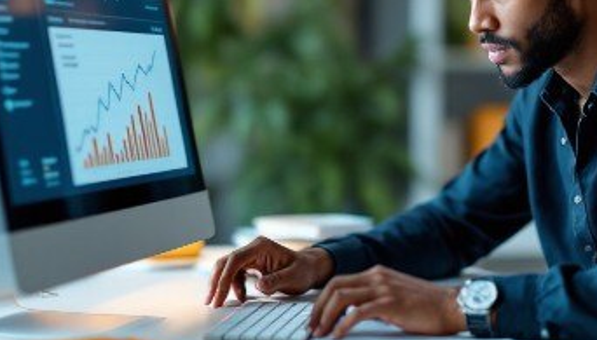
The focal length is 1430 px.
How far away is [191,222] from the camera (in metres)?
1.74

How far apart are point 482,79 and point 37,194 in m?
3.45

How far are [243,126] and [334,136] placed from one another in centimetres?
28

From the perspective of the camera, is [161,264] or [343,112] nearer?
[161,264]

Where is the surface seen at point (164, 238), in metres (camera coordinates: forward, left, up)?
(1.64, 0.15, -0.08)

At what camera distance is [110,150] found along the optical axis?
1.52 m

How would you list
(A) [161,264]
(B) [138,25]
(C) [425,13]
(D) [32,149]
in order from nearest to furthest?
1. (D) [32,149]
2. (B) [138,25]
3. (A) [161,264]
4. (C) [425,13]

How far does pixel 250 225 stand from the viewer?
4.42 metres

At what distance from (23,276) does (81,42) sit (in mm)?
299

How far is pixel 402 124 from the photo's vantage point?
15.4 feet

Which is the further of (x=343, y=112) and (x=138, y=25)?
(x=343, y=112)

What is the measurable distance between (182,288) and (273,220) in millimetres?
337

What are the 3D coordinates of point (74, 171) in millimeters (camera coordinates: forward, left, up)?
(1412, 219, -1)

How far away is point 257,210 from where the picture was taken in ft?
14.3

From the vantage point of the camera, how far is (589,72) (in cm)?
185

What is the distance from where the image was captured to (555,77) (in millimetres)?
1930

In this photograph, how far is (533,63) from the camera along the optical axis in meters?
1.80

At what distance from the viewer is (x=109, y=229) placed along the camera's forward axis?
1.47 m

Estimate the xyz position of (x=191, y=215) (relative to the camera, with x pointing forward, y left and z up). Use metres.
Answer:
(1.75, 0.13, -0.05)

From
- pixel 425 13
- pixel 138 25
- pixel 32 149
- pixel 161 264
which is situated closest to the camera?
pixel 32 149

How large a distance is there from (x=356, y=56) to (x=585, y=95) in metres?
2.90

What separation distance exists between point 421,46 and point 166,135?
2678mm
